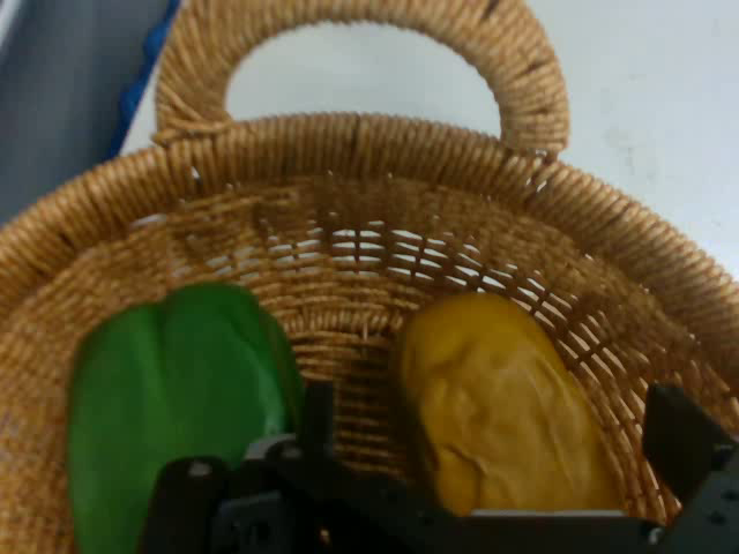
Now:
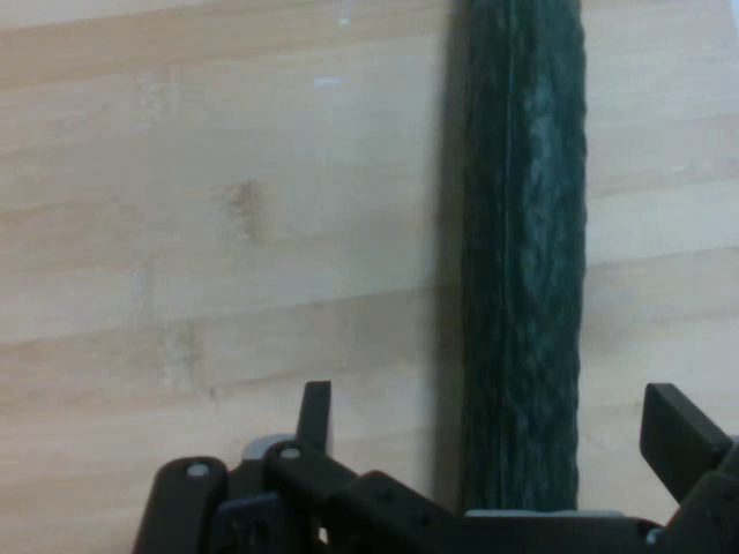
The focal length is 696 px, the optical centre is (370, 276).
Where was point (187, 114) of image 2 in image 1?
out of view
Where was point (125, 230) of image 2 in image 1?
out of view
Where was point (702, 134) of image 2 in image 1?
out of view
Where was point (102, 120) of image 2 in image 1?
out of view
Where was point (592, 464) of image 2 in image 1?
out of view
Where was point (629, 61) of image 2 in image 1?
out of view
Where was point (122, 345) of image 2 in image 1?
out of view
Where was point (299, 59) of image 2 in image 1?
out of view
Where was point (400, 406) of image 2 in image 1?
out of view
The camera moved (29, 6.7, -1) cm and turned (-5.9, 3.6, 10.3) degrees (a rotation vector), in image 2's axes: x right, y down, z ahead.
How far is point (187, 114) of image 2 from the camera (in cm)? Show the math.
Match in image 1: out of view, so can't triangulate
Depth ≈ 26.1 cm
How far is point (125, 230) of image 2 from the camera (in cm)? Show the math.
Match in image 1: out of view, so can't triangulate
Depth ≈ 25.3 cm
